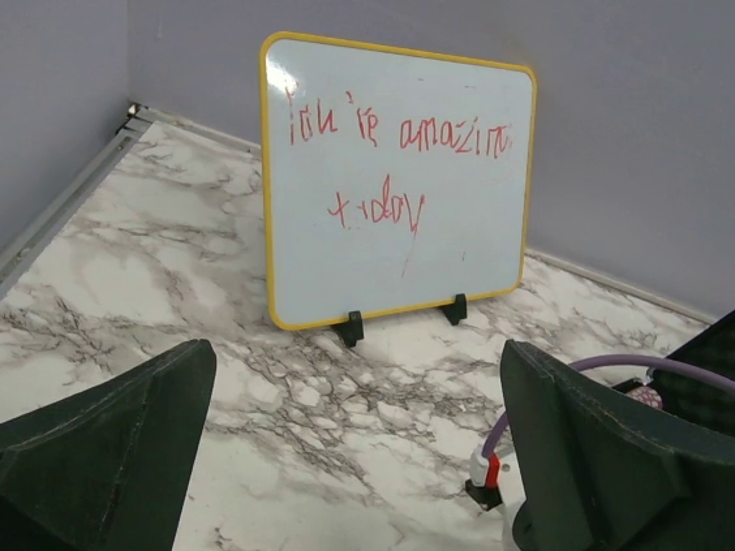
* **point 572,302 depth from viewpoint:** 748 millimeters.
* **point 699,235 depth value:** 751 millimeters.
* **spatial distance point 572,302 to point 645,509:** 729 millimeters.
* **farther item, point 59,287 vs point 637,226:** Point 637,226.
